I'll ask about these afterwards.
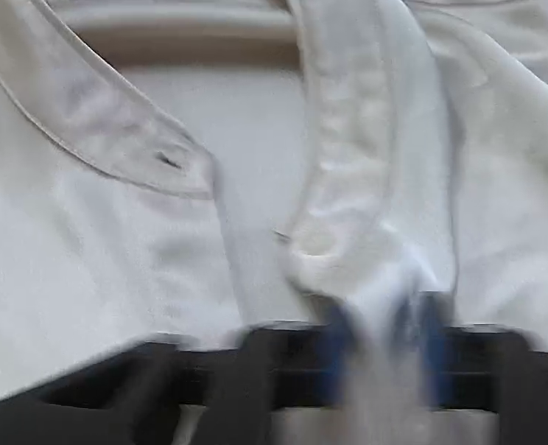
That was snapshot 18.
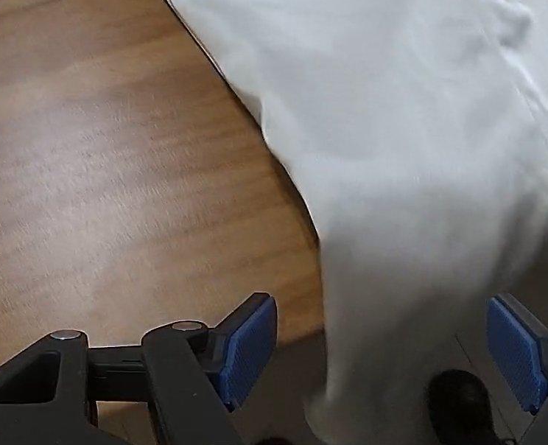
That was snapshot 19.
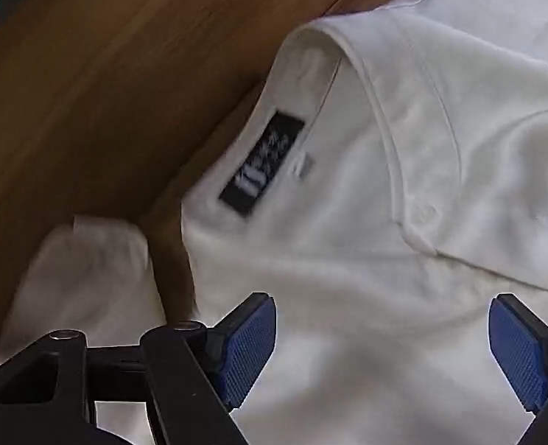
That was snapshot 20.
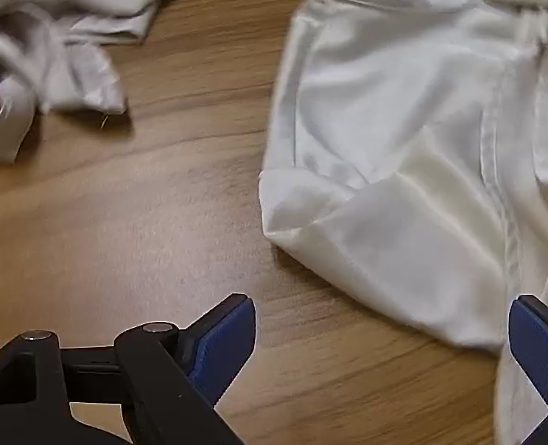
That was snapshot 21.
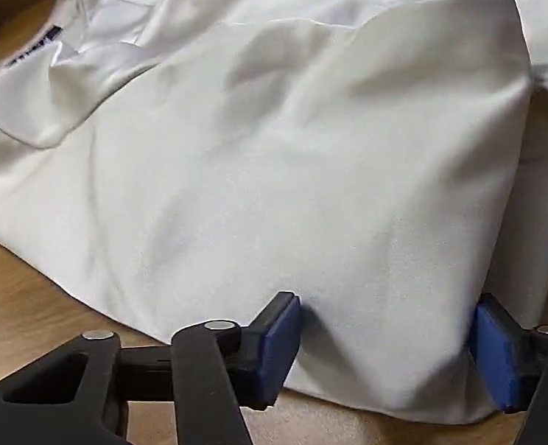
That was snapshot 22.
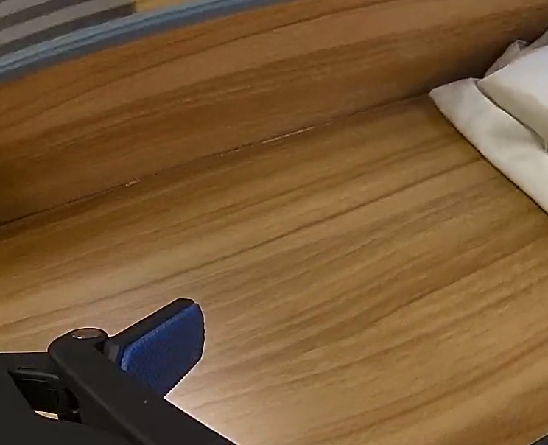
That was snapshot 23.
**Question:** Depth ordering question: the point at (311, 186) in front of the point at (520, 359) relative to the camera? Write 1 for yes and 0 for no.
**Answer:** 0

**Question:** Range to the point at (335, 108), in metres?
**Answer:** Roughly 0.487 m

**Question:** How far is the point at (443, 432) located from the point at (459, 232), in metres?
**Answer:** Roughly 0.158 m

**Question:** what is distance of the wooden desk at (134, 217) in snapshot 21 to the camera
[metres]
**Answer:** Roughly 0.288 m

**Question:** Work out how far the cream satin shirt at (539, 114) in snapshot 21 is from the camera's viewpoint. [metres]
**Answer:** Roughly 0.290 m

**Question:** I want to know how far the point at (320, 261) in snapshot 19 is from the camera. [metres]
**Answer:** Roughly 0.193 m

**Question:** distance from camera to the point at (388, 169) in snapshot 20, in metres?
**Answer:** Roughly 0.246 m

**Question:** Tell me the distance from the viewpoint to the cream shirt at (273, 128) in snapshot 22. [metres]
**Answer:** Roughly 0.188 m

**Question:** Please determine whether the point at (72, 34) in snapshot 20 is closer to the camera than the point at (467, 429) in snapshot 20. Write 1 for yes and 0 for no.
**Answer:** 0

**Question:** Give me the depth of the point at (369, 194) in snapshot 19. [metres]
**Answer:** Roughly 0.195 m

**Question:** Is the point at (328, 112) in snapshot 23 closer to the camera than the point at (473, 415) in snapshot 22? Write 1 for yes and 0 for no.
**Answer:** 0

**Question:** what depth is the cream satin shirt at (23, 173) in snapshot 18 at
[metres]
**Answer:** Roughly 0.179 m

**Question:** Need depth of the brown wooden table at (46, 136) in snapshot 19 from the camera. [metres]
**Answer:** Roughly 0.201 m

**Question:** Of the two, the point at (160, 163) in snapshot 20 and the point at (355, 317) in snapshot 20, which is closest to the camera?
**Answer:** The point at (355, 317) in snapshot 20

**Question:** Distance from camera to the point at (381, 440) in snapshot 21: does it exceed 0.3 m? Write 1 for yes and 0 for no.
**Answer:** 0

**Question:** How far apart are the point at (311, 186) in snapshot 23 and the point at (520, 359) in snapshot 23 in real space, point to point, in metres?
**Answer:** Roughly 0.213 m

